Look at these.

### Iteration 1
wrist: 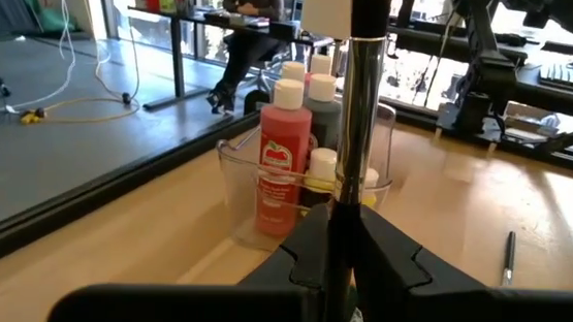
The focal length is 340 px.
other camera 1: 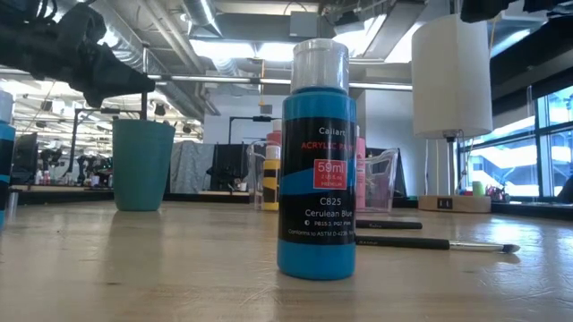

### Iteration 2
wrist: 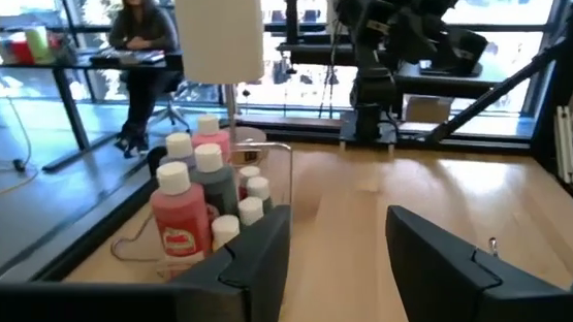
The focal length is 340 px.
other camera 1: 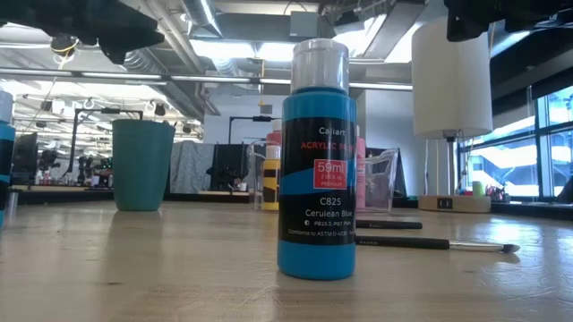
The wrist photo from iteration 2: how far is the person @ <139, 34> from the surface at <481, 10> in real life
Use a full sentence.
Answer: The direct distance between the surface at <481, 10> and the person @ <139, 34> works out to 285.4 centimetres.
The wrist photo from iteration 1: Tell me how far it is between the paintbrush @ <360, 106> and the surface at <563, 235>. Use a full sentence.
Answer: Between the paintbrush @ <360, 106> and the surface at <563, 235>, the distance is 49.6 centimetres.
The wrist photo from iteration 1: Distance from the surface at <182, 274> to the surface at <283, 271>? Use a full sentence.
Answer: The Euclidean distance from the surface at <283, 271> to the surface at <182, 274> measures 28.2 centimetres.
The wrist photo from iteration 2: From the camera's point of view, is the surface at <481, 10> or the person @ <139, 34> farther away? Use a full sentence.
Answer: Of the person @ <139, 34> and the surface at <481, 10>, the one with the larger depth is the surface at <481, 10>.
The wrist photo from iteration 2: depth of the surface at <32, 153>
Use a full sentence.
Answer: The surface at <32, 153> appears at a camera distance of 278.5 centimetres.
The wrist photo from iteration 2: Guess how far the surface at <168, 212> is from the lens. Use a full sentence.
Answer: Along the camera's viewing axis, the surface at <168, 212> is 31.6 centimetres out.
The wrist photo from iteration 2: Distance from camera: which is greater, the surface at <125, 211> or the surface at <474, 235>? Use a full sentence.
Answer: Of the surface at <125, 211> and the surface at <474, 235>, the camera is farther from the surface at <125, 211>.
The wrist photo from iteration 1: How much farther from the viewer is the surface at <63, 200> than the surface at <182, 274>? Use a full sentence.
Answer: Along the optical axis, the surface at <63, 200> is offset behind the surface at <182, 274> by 5.0 centimetres.
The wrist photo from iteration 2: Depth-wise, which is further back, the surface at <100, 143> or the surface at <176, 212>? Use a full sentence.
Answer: For the surface at <100, 143> versus the surface at <176, 212>, the deeper object is the surface at <100, 143>.
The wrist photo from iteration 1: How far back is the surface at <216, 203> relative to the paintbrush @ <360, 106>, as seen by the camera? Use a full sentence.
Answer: The front-to-back separation from the paintbrush @ <360, 106> back to the surface at <216, 203> is 33.5 centimetres.
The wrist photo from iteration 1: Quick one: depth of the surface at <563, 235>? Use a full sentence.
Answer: From the lens, the surface at <563, 235> is about 41.5 centimetres away.
